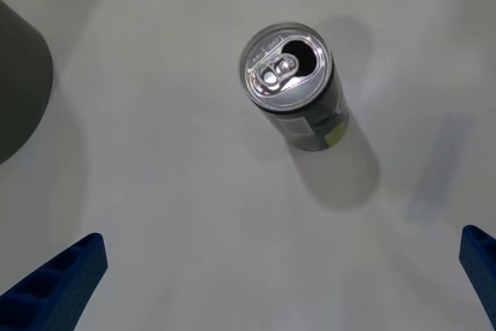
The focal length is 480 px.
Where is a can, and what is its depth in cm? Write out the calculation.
Pixel: (296, 79)
Endpoints: (254, 101), (337, 74)
Span in pixels = √((337 - 254)² + (101 - 74)²) = 87 px
Actual span ≈ 4.8 cm
Depth = focal length · actual span / span in pixels = 480 · 4.8 / 87 = 26.5 cm
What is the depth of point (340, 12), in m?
0.377
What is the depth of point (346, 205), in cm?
33.2
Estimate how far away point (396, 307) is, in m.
0.306
